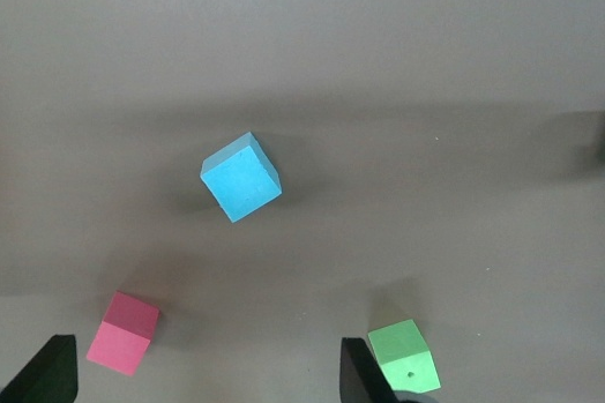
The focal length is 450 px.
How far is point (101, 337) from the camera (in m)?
0.51
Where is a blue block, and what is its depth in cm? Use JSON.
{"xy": [239, 173], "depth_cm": 43.5}
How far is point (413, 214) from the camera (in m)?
0.52
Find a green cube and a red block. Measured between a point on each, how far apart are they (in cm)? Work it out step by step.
Green cube: pixel (403, 357), depth ~ 51.6 cm
Red block: pixel (124, 337), depth ~ 50.6 cm
Offset across the image ~ 32.2 cm
Depth offset = 51.6 - 50.6 = 1.0 cm
Straight-line distance = sqrt(offset across the image**2 + depth offset**2) = sqrt(32.2**2 + 1.0**2) = 32.2 cm
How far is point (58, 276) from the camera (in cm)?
54.4
